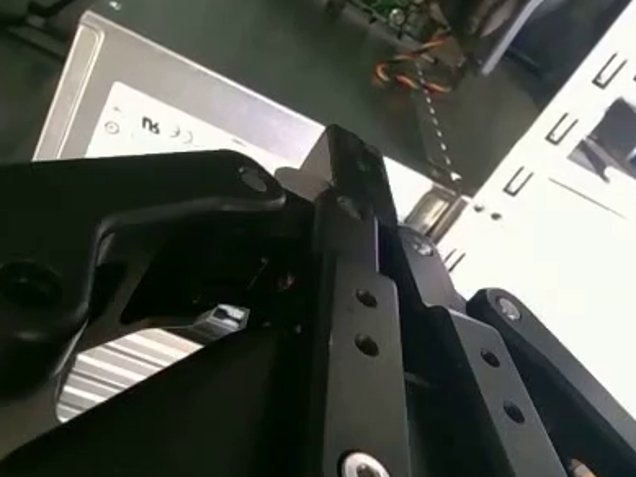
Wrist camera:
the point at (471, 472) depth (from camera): 7.7 cm.
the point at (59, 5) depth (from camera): 34.3 cm.
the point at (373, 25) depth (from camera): 33.9 cm.
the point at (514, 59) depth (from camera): 20.8 cm.
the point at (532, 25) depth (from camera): 20.0 cm.
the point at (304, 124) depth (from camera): 21.7 cm.
